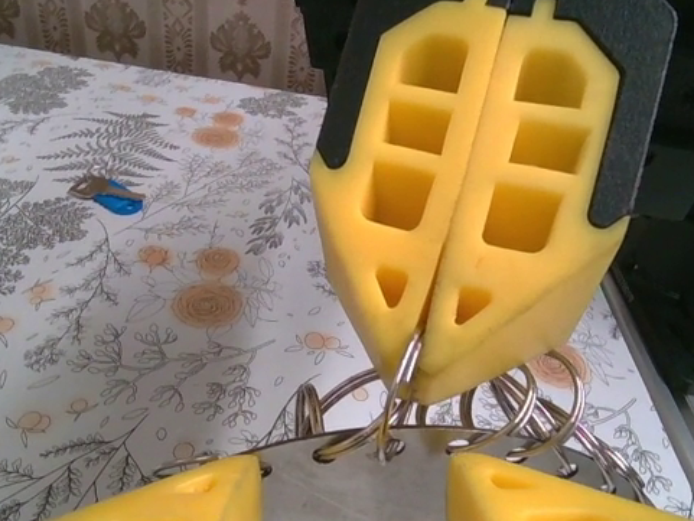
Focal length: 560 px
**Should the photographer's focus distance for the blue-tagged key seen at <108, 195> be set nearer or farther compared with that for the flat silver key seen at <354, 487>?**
farther

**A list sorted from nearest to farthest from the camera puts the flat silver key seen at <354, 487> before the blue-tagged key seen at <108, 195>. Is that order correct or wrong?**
correct

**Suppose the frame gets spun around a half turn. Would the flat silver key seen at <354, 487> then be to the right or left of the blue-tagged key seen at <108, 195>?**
left

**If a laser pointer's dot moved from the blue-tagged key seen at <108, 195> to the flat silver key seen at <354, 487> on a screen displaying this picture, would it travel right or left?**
right

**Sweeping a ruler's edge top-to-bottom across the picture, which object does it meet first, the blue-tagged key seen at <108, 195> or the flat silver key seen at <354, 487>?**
the blue-tagged key

